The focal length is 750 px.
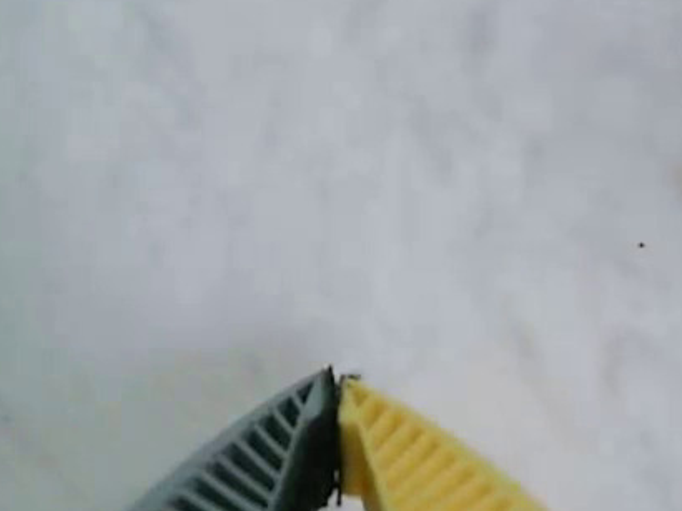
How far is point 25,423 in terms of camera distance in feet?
0.46

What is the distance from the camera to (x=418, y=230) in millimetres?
141

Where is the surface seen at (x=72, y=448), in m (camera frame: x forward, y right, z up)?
(0.139, -0.048, -0.035)

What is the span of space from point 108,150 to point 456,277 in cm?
7.1

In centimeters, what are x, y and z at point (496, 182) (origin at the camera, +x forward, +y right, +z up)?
(14.1, 3.0, 1.4)

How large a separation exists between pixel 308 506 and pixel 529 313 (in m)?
0.06

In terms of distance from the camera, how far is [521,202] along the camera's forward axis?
140mm

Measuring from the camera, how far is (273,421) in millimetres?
112

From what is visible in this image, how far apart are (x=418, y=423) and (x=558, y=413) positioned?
0.117ft

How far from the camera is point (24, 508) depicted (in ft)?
0.45

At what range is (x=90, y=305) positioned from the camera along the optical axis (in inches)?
5.63

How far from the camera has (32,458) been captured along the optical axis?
0.14 m

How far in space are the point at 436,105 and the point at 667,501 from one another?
0.276 feet

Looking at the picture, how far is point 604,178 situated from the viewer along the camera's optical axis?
0.459 feet

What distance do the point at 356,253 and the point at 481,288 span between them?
0.02m

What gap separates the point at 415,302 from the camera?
5.46 inches

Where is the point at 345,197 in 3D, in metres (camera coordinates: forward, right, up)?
(0.143, 0.001, 0.011)

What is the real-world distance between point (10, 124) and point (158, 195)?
0.03 metres
